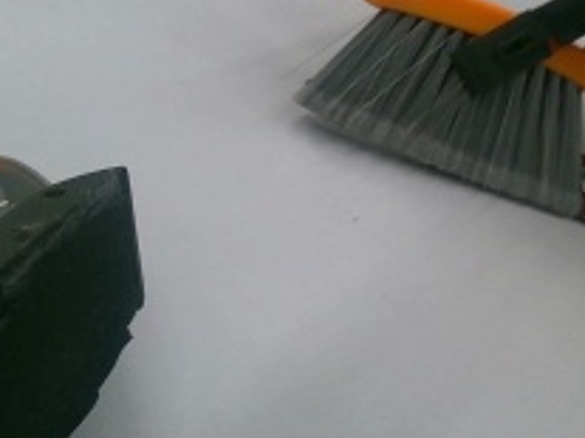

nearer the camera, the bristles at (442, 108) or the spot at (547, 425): The spot at (547, 425).
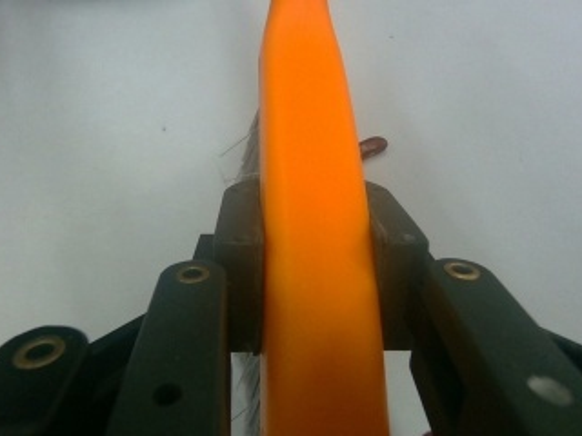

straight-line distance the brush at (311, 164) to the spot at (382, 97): 11.5 cm.
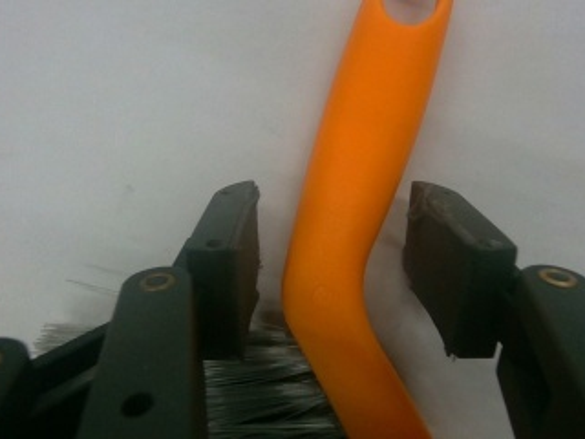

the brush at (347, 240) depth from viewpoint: 9.3 cm.
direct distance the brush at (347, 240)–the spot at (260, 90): 5.4 cm.
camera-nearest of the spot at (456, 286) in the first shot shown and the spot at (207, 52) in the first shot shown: The spot at (456, 286) in the first shot shown.
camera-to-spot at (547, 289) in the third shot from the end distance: 24.5 cm.
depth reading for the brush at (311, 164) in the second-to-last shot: 8.1 cm.
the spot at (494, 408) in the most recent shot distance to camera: 10.0 cm.
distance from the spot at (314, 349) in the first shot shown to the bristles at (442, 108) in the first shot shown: 12.9 cm.
